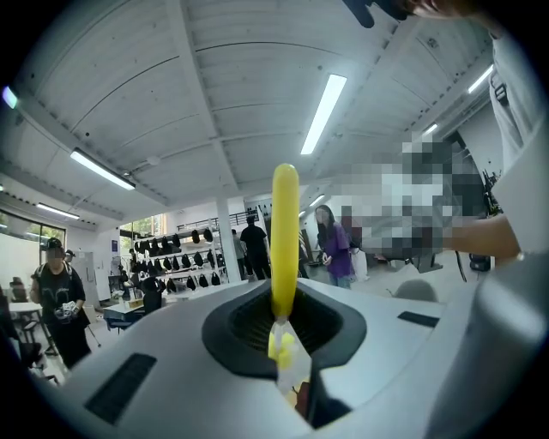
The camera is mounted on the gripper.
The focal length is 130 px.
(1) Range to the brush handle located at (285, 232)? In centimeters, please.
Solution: 7.3 cm.
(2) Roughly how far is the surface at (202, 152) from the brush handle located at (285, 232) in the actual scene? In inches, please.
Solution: 92.1 in.
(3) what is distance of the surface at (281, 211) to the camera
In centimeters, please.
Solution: 7.2 cm.
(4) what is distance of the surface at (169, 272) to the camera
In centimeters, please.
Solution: 206.9 cm.
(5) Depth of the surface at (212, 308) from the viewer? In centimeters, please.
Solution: 6.0 cm.
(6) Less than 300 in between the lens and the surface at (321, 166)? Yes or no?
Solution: Yes.
